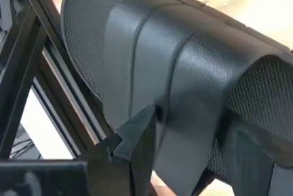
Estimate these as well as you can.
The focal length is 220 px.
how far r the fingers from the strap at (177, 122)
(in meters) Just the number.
0.010

